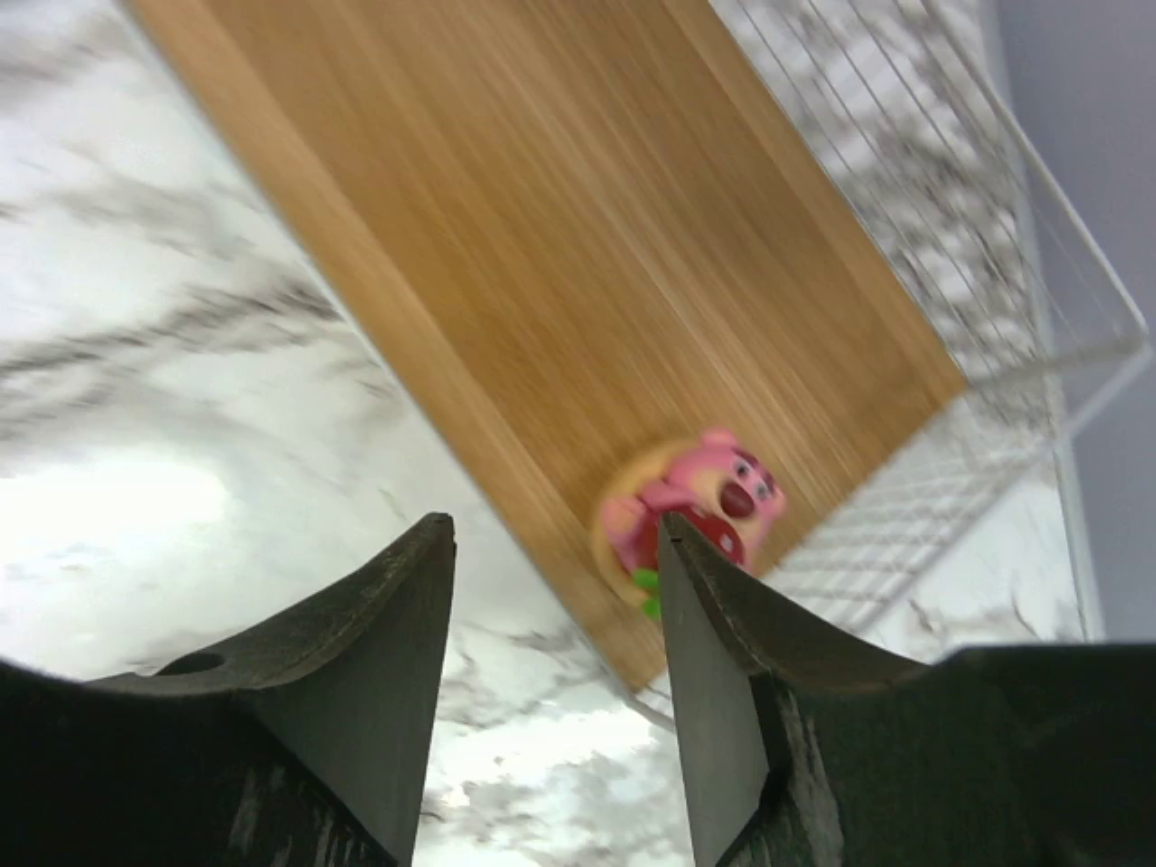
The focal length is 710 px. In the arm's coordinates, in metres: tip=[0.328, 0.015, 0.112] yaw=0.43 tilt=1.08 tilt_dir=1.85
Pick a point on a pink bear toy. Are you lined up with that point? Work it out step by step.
Pink bear toy: at (716, 483)
Where the gripper would land if it went straight down: (487, 546)
Error right in the picture ≈ 0.062 m
Error up in the picture ≈ 0.018 m
Picture right, in the arm's axes = (cos(yaw), sin(yaw)) = (cos(0.43), sin(0.43)) = (0.909, 0.417)
Picture up, in the arm's axes = (-sin(yaw), cos(yaw)) = (-0.417, 0.909)
Move = error right * picture right + error up * picture up = 0.062 * (0.909, 0.417) + 0.018 * (-0.417, 0.909) = (0.049, 0.042) m
New position = tip + move = (0.328, 0.015) + (0.049, 0.042) = (0.377, 0.057) m
Distance to move = sqrt(0.049^2 + 0.042^2) = 0.065 m
Lined up (within 0.02 m)? 0.065 >= 0.02, so no
